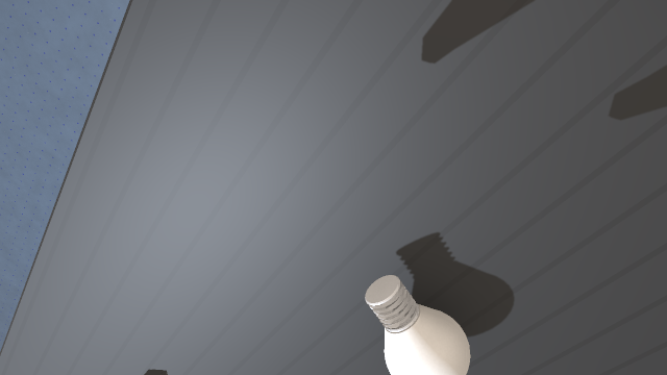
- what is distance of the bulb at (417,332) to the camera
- Approx. 19.3 cm.
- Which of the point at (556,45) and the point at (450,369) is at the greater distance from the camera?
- The point at (450,369).
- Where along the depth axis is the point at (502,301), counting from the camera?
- Approx. 20.7 cm.
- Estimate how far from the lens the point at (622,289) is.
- Approx. 19.0 cm.
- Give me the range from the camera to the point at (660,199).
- Approx. 16.7 cm.
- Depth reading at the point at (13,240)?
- Approx. 163.5 cm.
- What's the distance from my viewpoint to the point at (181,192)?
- Approx. 21.9 cm.
